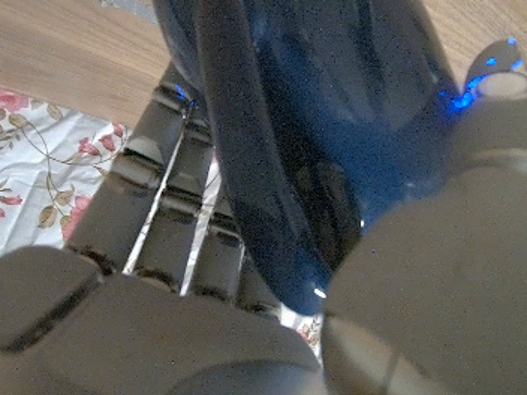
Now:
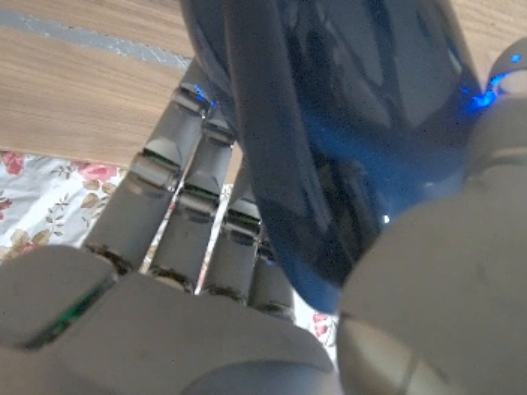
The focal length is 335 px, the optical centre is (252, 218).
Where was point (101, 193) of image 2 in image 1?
[7, 124]
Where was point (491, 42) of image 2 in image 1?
hidden
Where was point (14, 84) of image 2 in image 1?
out of view
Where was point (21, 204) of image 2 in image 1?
out of view
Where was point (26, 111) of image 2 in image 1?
out of view
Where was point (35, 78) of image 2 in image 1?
out of view
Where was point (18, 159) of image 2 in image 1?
out of view
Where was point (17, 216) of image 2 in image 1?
out of view
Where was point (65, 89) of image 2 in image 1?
out of view
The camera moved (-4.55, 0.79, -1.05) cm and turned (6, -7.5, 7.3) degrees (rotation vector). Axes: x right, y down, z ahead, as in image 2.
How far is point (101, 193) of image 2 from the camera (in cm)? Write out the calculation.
Same point in image 1: (7, 124)
Lens distortion: small, but non-square pixels can throw off triangulation
Depth by eye ~ 48.8 cm
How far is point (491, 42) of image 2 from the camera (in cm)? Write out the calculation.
Same point in image 1: hidden, so can't triangulate
Depth by eye ~ 27.4 cm
